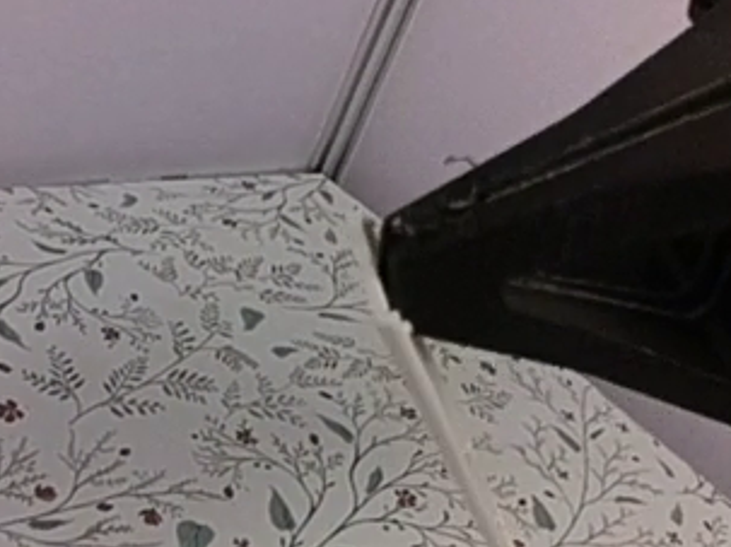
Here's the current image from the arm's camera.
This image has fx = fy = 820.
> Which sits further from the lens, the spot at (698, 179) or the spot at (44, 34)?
the spot at (44, 34)
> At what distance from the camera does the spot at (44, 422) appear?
42.4 cm
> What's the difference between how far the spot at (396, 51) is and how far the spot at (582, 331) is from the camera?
76.8 cm
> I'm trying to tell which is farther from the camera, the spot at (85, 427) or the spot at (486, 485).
the spot at (486, 485)
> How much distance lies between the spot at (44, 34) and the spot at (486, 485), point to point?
46.2 cm
